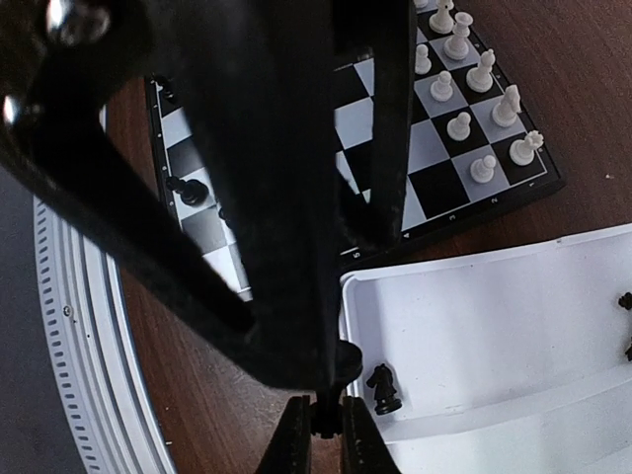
closer to camera: the surface at x=594, y=344 or the surface at x=151, y=93? the surface at x=594, y=344
closer to camera: the black knight at x=383, y=388 or the surface at x=282, y=436? the surface at x=282, y=436
closer to camera: the surface at x=327, y=244 or the surface at x=471, y=396? the surface at x=327, y=244
Give me the range from the camera to the surface at x=571, y=354. about 0.180 m
is the surface at x=391, y=441 further away than 0.38 m from cam
Return a boolean. false
